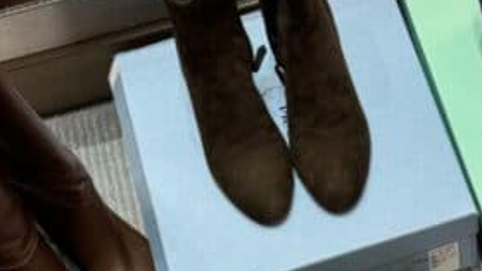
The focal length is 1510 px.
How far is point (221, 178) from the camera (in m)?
1.319
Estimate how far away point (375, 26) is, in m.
1.389
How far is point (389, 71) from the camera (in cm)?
136.1
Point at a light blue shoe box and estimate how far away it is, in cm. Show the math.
Pixel: (310, 239)
Endpoints: (144, 223), (451, 142)
Size in pixels = √((451 - 144)² + (223 - 142)²) = 318 px
Physical size ≈ 27.9 cm
Depth = focal length × physical size / size in pixels = 1510 × 27.9 / 318 = 132.5 cm
